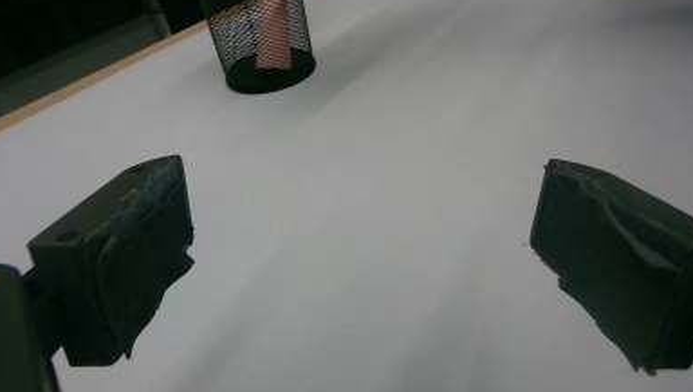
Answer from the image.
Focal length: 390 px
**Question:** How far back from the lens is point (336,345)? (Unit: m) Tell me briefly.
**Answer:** Roughly 0.152 m from the viewpoint.

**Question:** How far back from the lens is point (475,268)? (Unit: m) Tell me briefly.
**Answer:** Roughly 0.172 m from the viewpoint.

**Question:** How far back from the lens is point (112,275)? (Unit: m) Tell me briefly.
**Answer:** Roughly 0.068 m from the viewpoint.

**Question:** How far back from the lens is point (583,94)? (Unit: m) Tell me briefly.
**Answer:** Roughly 0.268 m from the viewpoint.

